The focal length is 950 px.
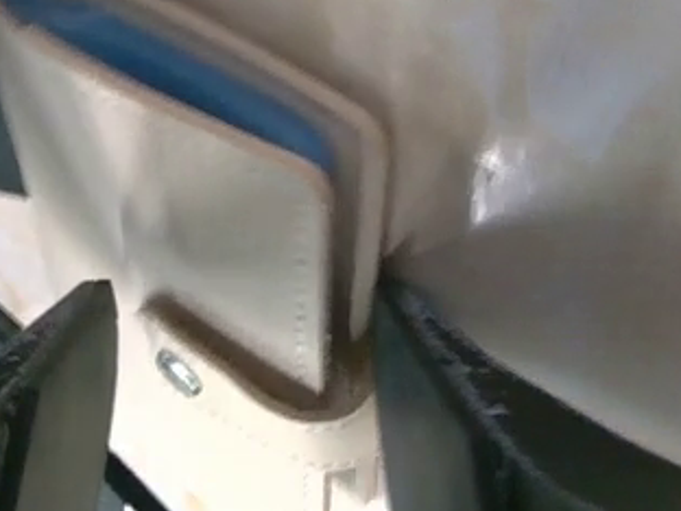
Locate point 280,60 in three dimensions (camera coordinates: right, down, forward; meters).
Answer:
(-0.009, -0.029, 0.137)

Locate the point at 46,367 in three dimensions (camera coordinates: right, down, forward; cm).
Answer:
(-3.2, 1.2, 10.2)

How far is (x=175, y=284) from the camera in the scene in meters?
0.148

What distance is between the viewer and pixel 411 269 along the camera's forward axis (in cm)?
14.4

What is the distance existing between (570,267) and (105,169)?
69 millimetres

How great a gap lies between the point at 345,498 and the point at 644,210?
124 millimetres

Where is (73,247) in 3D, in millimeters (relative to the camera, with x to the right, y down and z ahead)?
(-48, -1, 167)

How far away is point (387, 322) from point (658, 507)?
0.065 metres

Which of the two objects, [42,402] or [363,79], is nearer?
[42,402]

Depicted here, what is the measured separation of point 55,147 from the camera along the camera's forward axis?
0.490 ft

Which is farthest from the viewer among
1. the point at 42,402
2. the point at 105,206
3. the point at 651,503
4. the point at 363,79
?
the point at 105,206

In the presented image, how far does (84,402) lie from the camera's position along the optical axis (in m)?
0.117

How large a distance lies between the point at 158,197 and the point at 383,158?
34 mm

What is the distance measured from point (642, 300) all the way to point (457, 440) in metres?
0.035

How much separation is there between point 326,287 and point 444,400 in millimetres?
36

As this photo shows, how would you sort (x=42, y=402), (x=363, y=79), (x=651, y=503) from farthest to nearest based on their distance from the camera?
(x=363, y=79)
(x=42, y=402)
(x=651, y=503)

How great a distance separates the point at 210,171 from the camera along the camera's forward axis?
0.125m

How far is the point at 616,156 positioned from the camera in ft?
0.342

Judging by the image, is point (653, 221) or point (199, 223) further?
point (199, 223)

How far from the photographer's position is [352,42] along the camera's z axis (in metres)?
0.124

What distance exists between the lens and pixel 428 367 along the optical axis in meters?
0.109

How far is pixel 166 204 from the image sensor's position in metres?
0.136
